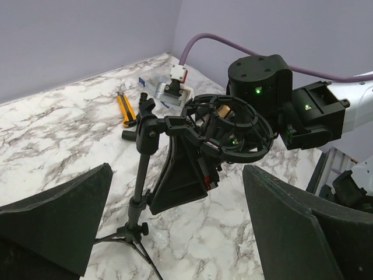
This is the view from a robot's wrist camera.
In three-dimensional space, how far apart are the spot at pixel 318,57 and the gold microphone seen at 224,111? ~59.7 cm
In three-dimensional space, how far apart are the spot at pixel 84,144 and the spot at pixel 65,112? ~12.4 cm
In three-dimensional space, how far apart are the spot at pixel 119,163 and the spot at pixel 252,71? ~37.8 cm
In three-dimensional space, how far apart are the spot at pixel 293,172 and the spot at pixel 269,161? ~7.6 cm
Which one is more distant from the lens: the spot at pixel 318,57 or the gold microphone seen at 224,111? the spot at pixel 318,57
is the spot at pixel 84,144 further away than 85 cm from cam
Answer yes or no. no
